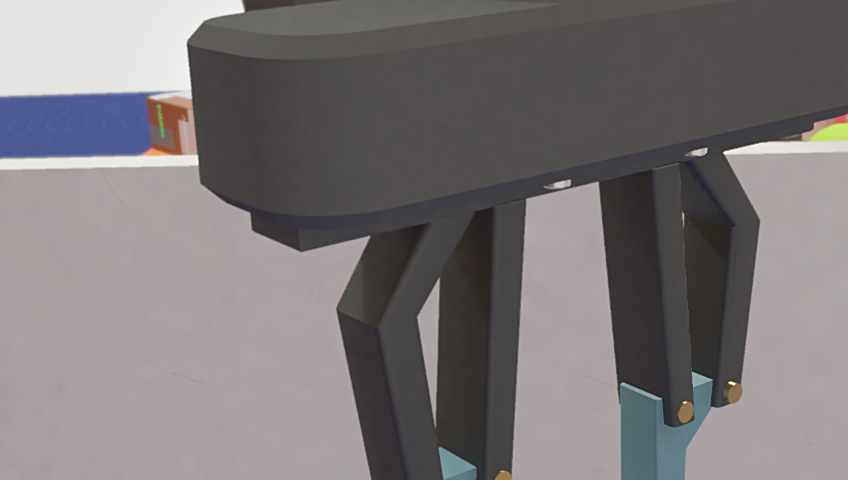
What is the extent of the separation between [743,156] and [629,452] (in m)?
0.313

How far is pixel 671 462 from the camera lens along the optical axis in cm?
28.0

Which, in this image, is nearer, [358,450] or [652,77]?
[652,77]

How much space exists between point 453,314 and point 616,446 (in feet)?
1.286

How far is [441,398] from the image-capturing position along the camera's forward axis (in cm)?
25.5

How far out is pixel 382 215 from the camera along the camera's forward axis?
0.203 meters

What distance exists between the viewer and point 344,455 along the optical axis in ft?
2.117

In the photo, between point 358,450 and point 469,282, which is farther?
point 358,450

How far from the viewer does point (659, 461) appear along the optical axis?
10.93 inches

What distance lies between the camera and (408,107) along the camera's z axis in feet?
0.654

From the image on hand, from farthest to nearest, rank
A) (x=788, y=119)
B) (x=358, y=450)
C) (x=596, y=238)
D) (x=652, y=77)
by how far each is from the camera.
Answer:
(x=358, y=450) → (x=596, y=238) → (x=788, y=119) → (x=652, y=77)

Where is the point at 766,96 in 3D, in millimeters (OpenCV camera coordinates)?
(65, -27, 246)

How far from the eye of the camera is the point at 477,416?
24.5cm

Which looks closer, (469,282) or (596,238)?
(469,282)

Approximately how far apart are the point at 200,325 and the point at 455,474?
40.7 cm

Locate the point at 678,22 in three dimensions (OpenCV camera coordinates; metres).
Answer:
(0.045, -0.038, 0.229)

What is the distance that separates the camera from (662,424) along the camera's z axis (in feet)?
0.905

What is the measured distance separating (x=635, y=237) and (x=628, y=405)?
4.0 centimetres

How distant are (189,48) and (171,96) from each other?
1056 mm

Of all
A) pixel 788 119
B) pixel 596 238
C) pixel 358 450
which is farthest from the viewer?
pixel 358 450

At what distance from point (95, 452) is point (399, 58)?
51.7cm

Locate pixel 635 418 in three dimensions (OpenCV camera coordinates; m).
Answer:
(0.046, 0.038, 0.280)

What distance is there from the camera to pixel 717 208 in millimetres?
271
